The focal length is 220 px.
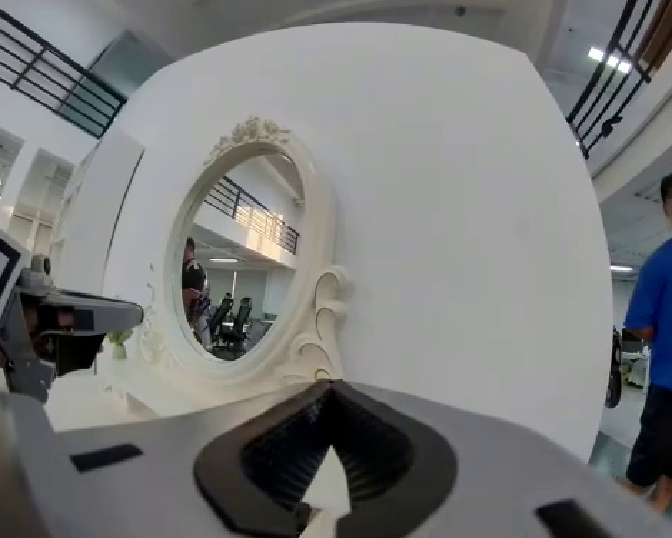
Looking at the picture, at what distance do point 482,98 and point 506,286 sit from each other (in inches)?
19.94

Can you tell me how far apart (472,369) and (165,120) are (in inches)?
69.16

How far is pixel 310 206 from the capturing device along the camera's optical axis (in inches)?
16.60

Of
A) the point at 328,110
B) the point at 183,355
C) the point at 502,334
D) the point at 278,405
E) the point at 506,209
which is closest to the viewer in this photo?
the point at 278,405

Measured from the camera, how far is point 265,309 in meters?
0.445

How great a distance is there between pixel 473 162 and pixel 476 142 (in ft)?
0.209

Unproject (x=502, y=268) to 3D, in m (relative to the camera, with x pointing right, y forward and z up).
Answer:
(0.311, 0.346, 0.003)

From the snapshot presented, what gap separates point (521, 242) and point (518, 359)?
0.221 metres

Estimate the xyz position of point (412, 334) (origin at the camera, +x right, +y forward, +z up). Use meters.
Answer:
(0.140, 0.371, -0.118)

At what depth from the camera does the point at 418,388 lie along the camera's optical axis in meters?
0.347

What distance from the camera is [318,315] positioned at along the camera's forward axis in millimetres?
372

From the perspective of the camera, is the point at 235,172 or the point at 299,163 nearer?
the point at 299,163

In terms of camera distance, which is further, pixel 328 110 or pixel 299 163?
pixel 328 110

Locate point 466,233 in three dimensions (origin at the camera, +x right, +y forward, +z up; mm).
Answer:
(251, 376, 68)

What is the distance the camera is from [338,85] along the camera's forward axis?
1.802ft

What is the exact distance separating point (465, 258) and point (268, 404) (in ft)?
1.321

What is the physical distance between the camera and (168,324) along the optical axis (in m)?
0.482

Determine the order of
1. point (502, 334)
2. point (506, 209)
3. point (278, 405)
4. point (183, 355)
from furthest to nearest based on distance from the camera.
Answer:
1. point (183, 355)
2. point (506, 209)
3. point (502, 334)
4. point (278, 405)

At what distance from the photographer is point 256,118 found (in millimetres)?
509

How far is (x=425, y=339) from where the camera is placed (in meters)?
0.360

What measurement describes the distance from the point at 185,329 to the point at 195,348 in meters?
0.069

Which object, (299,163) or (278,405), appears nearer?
(278,405)

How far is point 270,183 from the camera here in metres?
0.525
